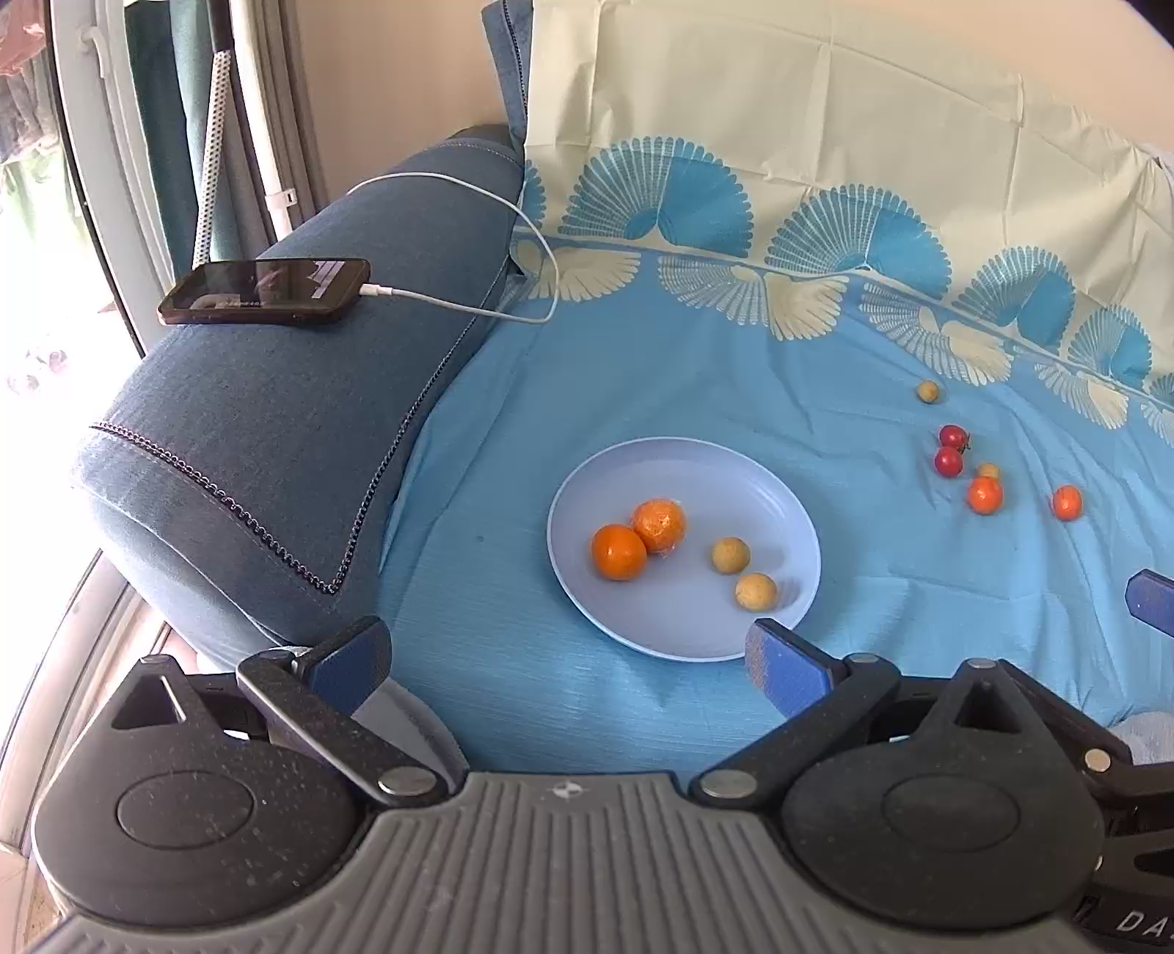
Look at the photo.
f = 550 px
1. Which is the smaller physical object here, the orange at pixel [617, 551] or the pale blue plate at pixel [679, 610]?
The orange.
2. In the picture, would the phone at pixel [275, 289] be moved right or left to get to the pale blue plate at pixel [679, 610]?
Right.
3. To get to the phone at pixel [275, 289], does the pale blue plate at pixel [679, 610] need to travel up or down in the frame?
Up.
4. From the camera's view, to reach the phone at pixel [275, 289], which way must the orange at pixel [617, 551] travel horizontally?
Left.
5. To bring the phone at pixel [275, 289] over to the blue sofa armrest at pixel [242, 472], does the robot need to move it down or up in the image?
Down.
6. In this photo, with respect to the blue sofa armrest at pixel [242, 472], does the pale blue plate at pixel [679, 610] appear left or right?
Right.
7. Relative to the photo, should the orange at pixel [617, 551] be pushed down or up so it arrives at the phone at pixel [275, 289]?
Up.
